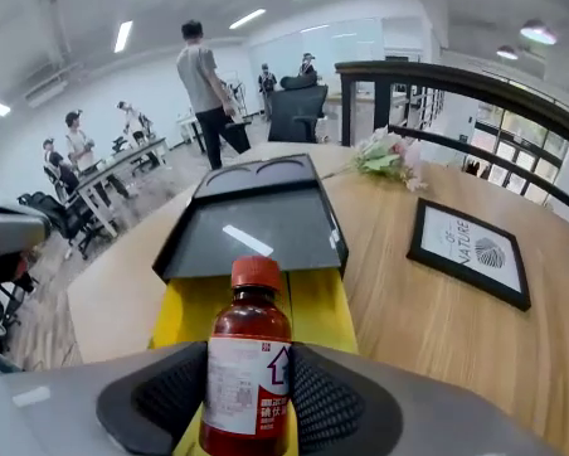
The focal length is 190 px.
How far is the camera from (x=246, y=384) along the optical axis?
0.230ft

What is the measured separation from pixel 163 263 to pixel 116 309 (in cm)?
16.1

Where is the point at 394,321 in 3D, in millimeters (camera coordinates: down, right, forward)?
(101, 128, 189)

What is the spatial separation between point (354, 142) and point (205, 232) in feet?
2.877

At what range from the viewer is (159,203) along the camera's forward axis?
2296 millimetres

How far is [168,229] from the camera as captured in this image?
14.68 inches

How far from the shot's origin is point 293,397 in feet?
0.254

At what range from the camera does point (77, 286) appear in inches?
10.30

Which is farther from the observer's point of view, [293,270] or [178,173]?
[178,173]

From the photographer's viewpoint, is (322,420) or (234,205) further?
(234,205)

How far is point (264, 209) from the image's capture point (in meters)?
0.261

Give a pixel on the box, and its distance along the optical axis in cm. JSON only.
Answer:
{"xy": [321, 304], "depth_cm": 20.9}

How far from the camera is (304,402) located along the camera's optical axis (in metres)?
0.069

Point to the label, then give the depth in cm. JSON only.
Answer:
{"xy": [246, 382], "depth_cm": 7.1}

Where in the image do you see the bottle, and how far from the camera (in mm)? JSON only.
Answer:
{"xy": [248, 353], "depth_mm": 75}

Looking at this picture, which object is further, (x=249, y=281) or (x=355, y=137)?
(x=355, y=137)

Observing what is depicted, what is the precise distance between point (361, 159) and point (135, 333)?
551mm

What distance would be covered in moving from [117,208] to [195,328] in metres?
3.555

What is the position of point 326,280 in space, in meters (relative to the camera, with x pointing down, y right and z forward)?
(0.063, 0.053, 0.228)

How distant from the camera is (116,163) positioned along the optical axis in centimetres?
160.7
